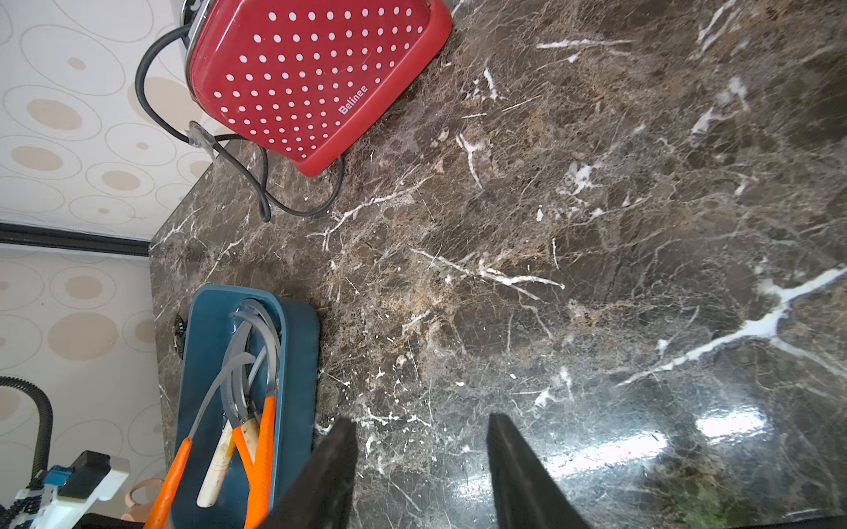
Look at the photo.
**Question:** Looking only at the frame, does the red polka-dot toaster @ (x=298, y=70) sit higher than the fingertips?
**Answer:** Yes

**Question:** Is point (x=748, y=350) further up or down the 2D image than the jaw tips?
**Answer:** Up

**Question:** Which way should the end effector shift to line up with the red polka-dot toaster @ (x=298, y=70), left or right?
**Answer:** Left

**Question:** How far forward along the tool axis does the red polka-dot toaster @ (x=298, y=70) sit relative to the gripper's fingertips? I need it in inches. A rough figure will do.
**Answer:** About 12 inches

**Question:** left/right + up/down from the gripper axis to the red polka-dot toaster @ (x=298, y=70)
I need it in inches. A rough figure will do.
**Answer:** 5 inches to the left, then 5 inches up

